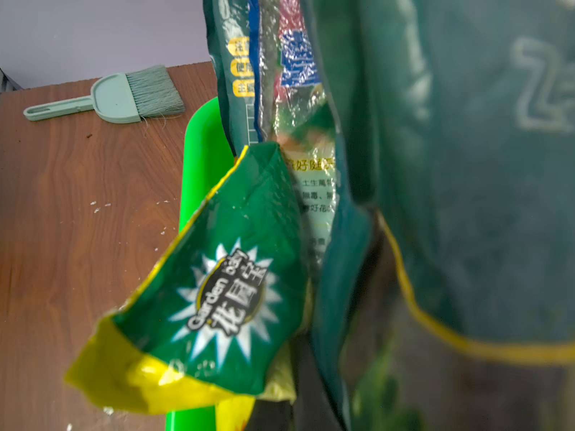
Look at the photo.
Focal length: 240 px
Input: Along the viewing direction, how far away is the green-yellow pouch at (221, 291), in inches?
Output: Close to 2.9 inches.
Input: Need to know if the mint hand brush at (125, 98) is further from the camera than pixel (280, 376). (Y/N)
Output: Y
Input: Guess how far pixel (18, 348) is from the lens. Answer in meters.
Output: It's about 0.184 meters away.
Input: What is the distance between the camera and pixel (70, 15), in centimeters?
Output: Roughly 37.3 centimeters from the viewpoint.
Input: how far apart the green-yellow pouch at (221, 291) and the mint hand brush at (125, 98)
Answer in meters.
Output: Best guess: 0.419 meters.
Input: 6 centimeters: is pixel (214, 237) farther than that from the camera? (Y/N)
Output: Y
